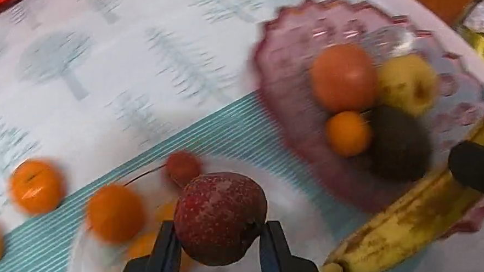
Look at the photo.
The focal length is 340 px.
Relative to the red fruit at (220, 219), the pink bowl at (457, 98) in camera depth is farther.
Which way the red fruit at (220, 219) moves to reach the pink bowl at (457, 98), left or right in the image: right.
To reach the horizontal middle of the picture, the banana must slide left.
toward the banana, the camera-relative depth direction for the pink bowl at (457, 98): closer
The red fruit at (220, 219) is the target; the vertical direction the pink bowl at (457, 98) needs to travel in the image is down.
Vertical direction in the photo, the banana to the pink bowl at (457, 98): up.
